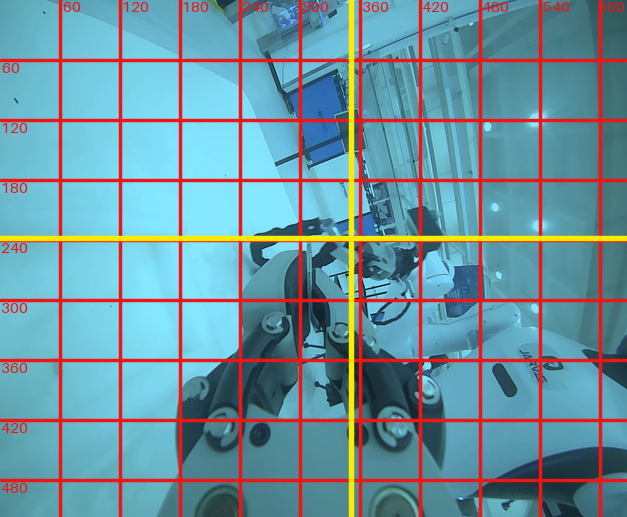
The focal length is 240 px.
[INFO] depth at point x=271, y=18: 3.4 m
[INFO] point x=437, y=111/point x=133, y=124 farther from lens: point x=437, y=111
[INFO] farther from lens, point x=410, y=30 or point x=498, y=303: point x=410, y=30
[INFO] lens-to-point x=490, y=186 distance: 4.7 m
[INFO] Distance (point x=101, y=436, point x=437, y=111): 6.6 m
